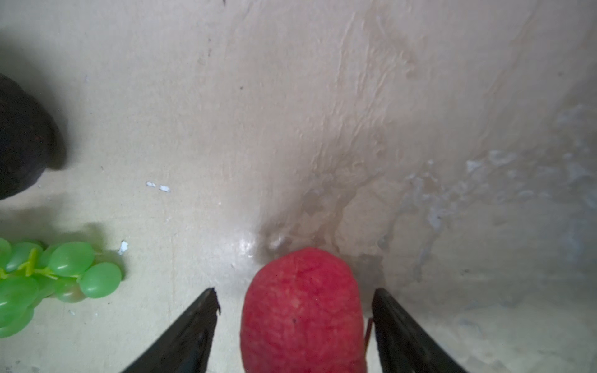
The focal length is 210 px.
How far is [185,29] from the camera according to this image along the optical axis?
0.359 ft

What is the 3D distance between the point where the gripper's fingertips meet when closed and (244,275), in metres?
0.041

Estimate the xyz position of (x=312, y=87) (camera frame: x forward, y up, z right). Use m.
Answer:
(0.103, 0.044, 0.009)

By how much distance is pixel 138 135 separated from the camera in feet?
0.400

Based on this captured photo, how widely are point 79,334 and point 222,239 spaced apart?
0.457 feet

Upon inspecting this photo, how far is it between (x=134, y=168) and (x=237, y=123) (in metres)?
0.071

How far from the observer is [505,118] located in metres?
0.091

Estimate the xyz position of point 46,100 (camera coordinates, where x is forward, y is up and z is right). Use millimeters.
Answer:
(129, 48, -154)

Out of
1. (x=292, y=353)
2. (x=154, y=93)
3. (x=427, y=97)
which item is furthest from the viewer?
(x=154, y=93)

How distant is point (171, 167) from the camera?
0.398 feet

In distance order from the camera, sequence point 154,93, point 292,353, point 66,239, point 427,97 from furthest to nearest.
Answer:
point 66,239, point 154,93, point 427,97, point 292,353

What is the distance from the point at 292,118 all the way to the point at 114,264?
0.480ft

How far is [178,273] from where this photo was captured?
13.1cm

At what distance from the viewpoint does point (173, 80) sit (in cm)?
11.4

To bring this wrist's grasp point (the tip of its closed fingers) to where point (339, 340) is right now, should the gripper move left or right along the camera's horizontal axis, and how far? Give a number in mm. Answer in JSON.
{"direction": "right", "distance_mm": 17}

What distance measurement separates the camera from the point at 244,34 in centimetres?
10.5

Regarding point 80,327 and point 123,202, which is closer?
point 123,202

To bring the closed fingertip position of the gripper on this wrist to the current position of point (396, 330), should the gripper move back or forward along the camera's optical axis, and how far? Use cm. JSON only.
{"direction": "back", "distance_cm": 2.1}

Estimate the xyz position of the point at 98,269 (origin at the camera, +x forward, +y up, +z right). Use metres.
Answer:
(0.127, -0.049, -0.120)

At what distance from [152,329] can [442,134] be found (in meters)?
0.203

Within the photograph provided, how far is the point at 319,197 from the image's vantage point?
0.359ft

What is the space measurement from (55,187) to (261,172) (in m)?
0.142

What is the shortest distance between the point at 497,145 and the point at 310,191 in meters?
0.086

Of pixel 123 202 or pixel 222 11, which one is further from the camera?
pixel 123 202

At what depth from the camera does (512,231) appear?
0.315 feet

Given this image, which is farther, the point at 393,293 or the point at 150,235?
the point at 150,235

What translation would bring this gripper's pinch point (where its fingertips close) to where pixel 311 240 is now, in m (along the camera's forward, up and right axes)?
(0.019, 0.022, 0.010)
